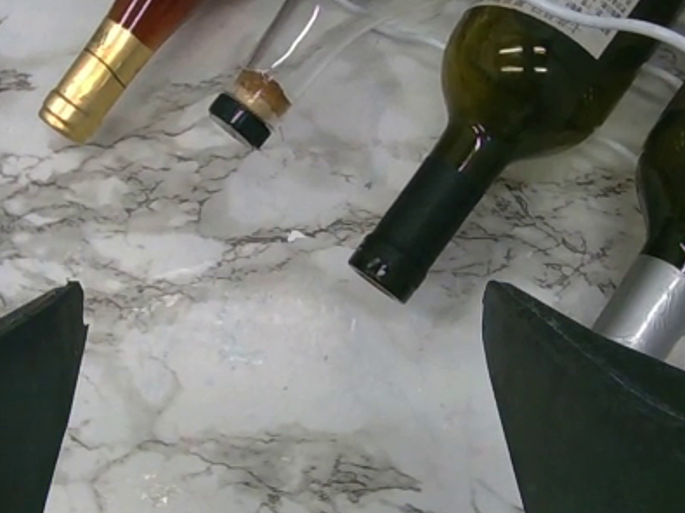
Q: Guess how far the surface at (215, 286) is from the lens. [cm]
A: 34.4 cm.
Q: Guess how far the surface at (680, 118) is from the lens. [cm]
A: 26.2 cm.
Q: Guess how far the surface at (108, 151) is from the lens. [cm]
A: 37.2 cm.
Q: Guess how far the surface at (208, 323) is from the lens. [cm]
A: 34.1 cm.
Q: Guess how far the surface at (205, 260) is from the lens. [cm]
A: 34.8 cm.
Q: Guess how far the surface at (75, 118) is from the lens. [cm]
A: 33.2 cm.
